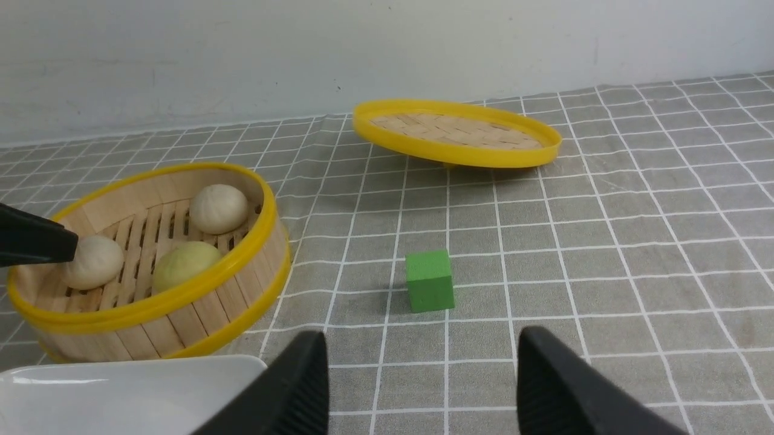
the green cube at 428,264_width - 3.4 cm
